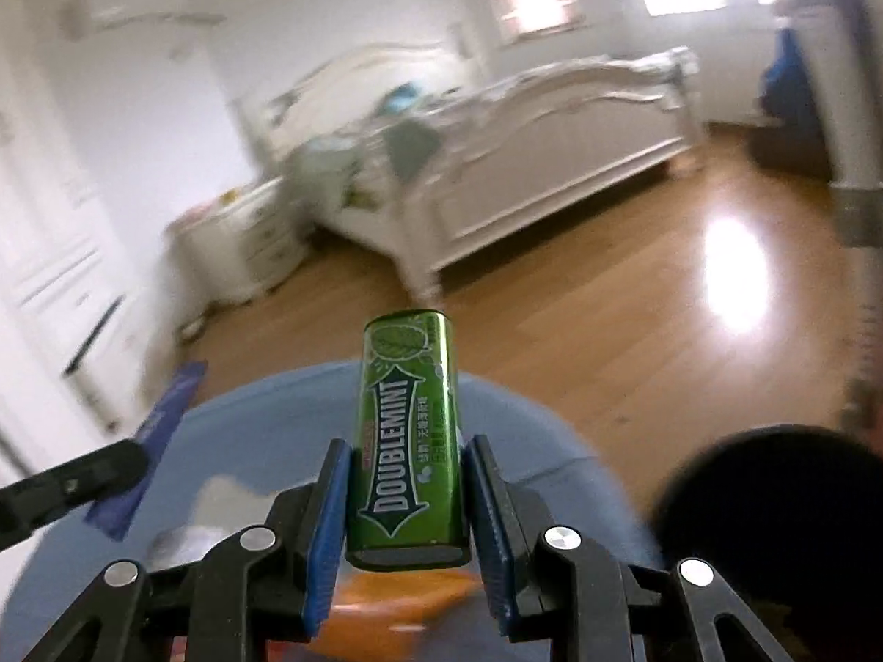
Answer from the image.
- Before I do anything, I need to know how wide the green Doublemint gum pack is. A rough figure will do.
- Measured across, the green Doublemint gum pack comes to 3 centimetres.
- Which of the green Doublemint gum pack and the orange wrapper is at the front, depth-wise?
- When the green Doublemint gum pack and the orange wrapper are compared by distance to the camera, the closer is the green Doublemint gum pack.
